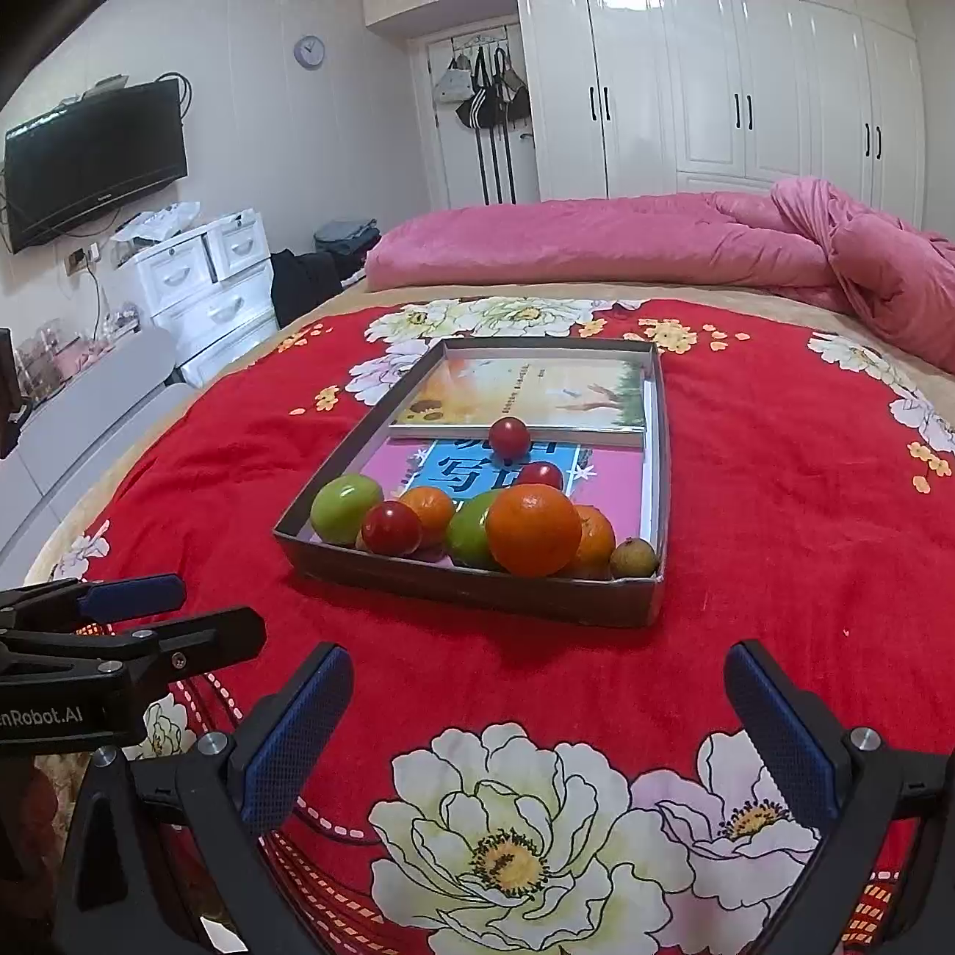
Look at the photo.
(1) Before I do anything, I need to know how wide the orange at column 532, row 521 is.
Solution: 0.040 m
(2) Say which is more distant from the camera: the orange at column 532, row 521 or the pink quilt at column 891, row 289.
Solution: the pink quilt
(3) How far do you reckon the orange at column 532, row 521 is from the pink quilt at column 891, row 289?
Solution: 0.638 m
